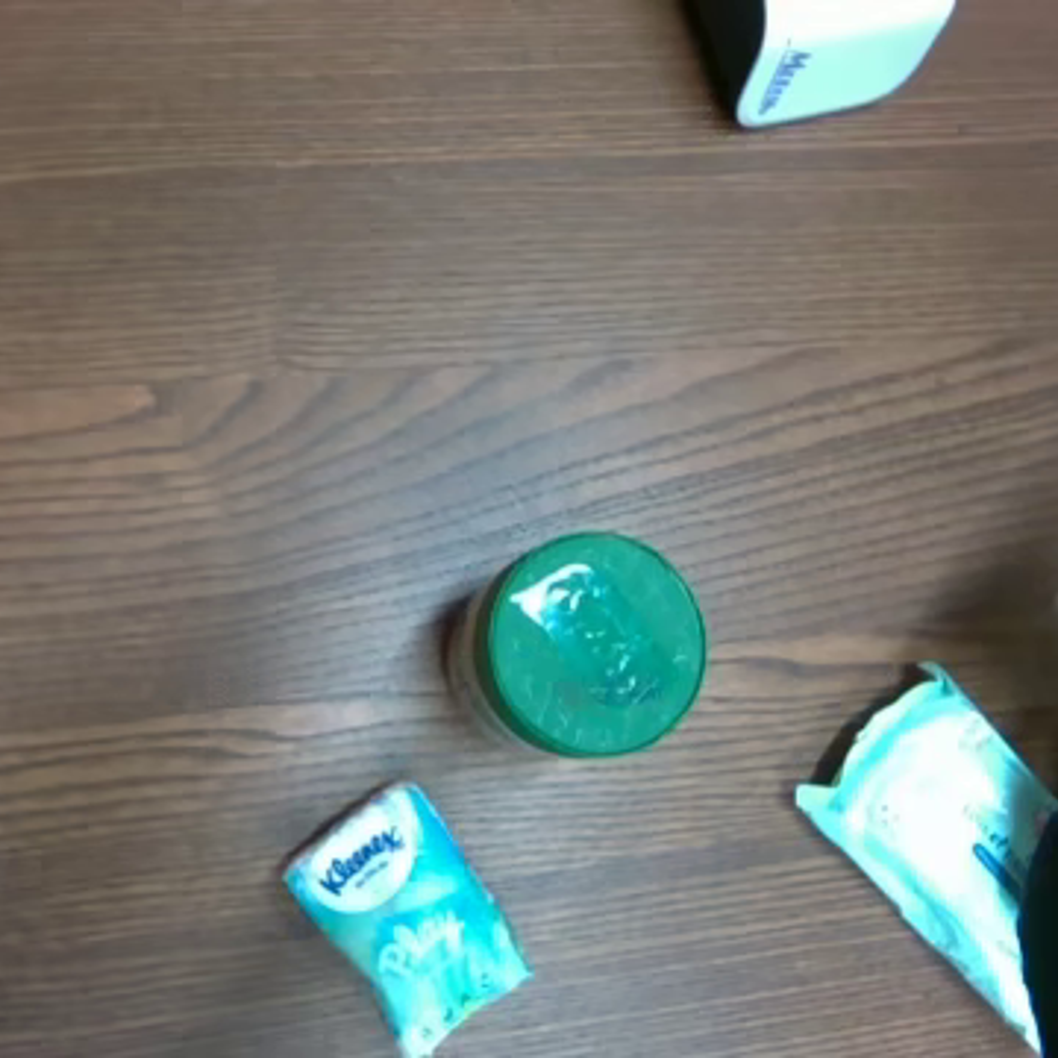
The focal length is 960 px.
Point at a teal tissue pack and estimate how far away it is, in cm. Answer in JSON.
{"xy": [389, 891], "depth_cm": 30.2}
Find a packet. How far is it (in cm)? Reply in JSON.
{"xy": [930, 809], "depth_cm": 33.8}
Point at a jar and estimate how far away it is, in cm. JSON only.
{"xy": [577, 636], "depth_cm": 27.0}
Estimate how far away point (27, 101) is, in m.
0.370
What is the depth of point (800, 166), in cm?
41.6
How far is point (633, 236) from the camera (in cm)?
39.7
